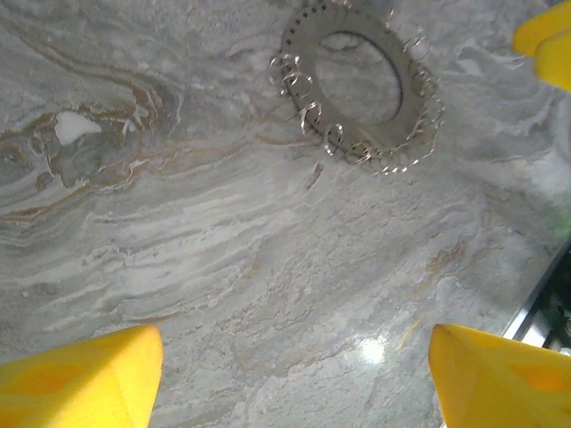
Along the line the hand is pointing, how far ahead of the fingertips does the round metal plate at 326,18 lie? About 10.2 in along the axis.
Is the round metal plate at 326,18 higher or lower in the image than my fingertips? The round metal plate at 326,18 is higher in the image.
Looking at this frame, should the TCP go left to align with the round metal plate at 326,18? nope
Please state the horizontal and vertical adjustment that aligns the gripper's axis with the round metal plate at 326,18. Move 1.0 in to the right and 3.7 in up.
